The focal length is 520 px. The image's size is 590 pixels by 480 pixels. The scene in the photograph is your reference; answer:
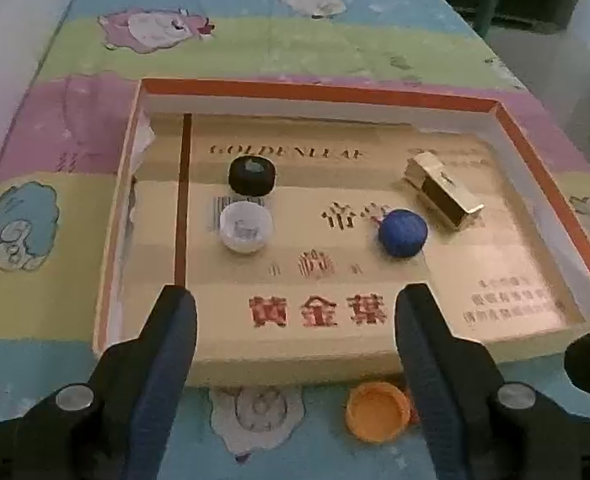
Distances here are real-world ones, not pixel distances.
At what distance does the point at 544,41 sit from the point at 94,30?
83.54 inches

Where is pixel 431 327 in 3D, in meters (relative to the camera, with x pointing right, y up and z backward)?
(0.028, -0.019, -0.104)

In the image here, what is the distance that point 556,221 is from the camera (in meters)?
0.341

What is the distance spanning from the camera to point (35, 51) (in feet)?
1.335

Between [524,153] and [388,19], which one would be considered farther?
[388,19]

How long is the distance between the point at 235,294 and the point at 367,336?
0.075 metres

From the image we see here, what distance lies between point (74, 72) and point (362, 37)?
0.994 feet

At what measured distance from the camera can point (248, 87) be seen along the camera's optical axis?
1.242 ft

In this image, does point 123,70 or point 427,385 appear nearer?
point 427,385

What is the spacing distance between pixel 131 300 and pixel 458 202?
0.700ft

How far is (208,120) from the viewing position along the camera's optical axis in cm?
38.6

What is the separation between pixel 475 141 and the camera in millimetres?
417

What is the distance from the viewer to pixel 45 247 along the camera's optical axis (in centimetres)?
28.4

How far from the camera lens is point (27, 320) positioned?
25.1cm

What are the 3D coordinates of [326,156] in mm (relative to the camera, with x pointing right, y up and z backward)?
(23, 61, -376)

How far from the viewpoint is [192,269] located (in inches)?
11.34

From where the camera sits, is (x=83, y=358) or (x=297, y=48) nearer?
(x=83, y=358)

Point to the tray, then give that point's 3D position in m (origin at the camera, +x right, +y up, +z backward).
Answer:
(502, 227), at (0.148, 0.006, -0.350)
